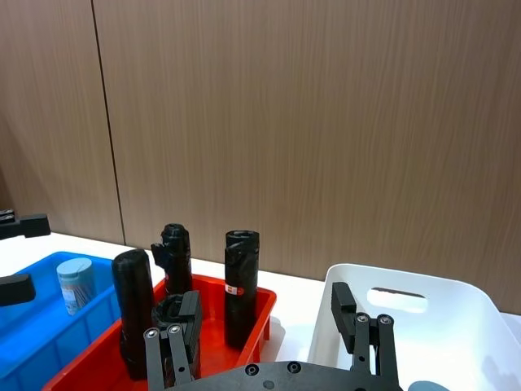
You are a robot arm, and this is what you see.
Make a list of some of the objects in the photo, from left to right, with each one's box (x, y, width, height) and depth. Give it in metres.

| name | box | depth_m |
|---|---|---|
| blue plastic bin | [0, 253, 120, 138] | 0.463 |
| red plastic bin | [43, 275, 233, 116] | 0.366 |
| light blue lid | [56, 257, 36, 22] | 0.486 |
| white cylindrical container | [56, 258, 39, 57] | 0.480 |
| black wrapped bottle | [112, 249, 42, 131] | 0.356 |
| black wrapped bottle | [151, 223, 41, 73] | 0.441 |
| black wrapped bottle | [225, 231, 35, 118] | 0.412 |
| white plastic bin | [308, 264, 213, 127] | 0.422 |

